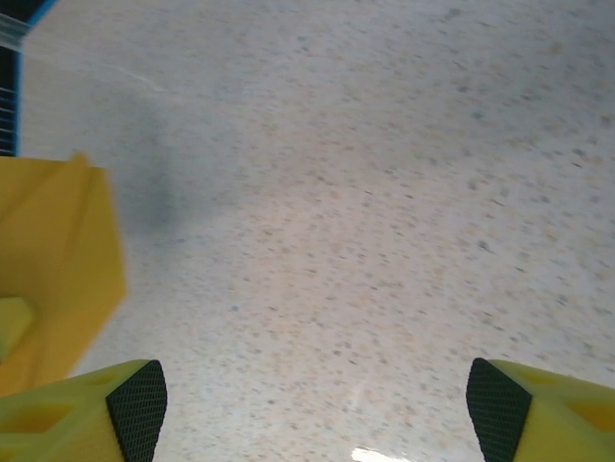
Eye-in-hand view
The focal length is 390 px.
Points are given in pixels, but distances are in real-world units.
The segment joining the spot at (43, 197) and the spot at (447, 299) has a length of 25.7 centimetres.
The z-distance from the camera to the spot at (367, 130) is 24.2 centimetres.
The nearer to the camera, of the spot at (559, 351) and the spot at (447, 299), is the spot at (559, 351).
Going straight from the spot at (559, 351) to the spot at (367, 130) covers 15.6 centimetres.
Relative to the camera, the spot at (523, 123) sits at a depth of 18.9 centimetres.
Relative to the camera, the spot at (296, 67) sits at a depth of 28.1 centimetres.
